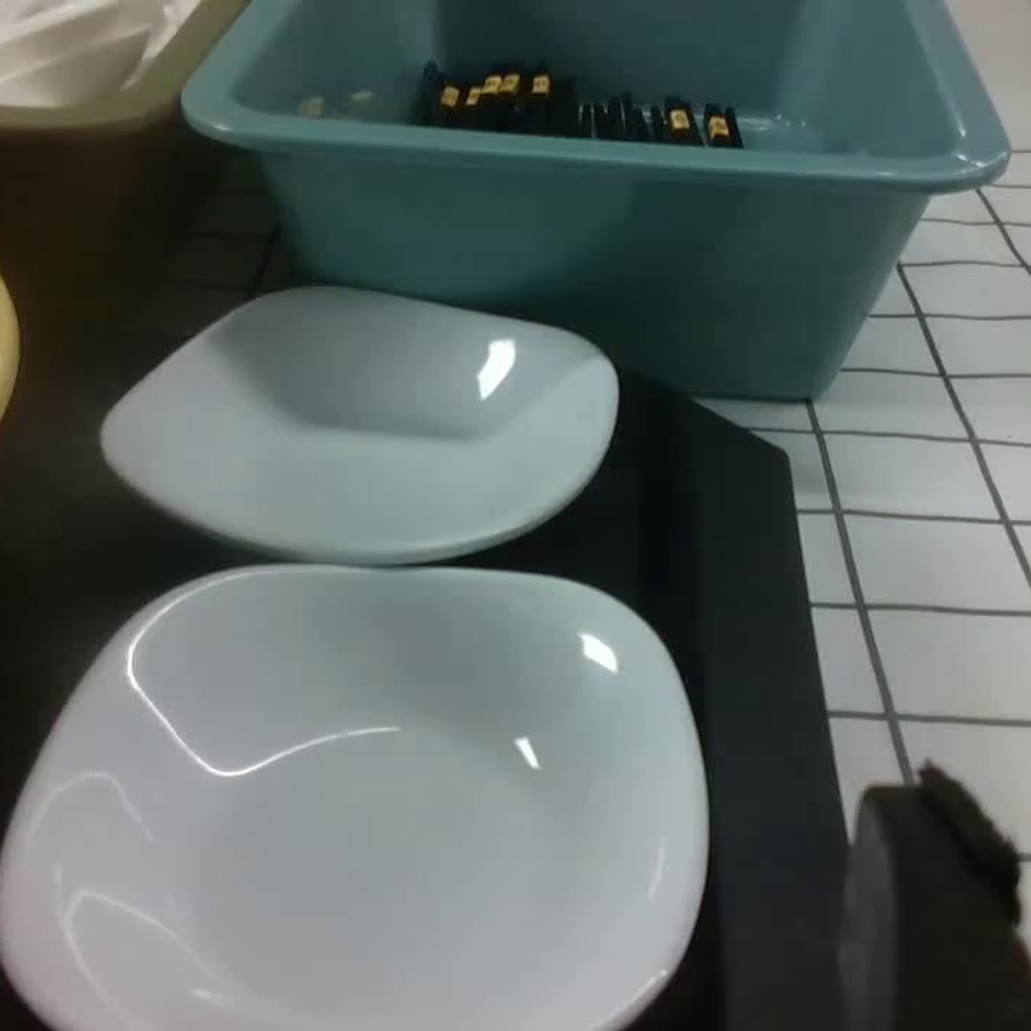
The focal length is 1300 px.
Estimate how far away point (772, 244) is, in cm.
36.4
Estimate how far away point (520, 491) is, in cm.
33.5
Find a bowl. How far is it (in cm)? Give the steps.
Location: (362, 818)
Endpoints: (20, 798), (705, 798)
Size in the image = 705 - 20 = 685 px
Physical size ≈ 12.7 cm
Depth = focal length * physical size / size in the image = 1300 * 12.7 / 685 = 24.1 cm
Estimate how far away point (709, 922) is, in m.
0.231
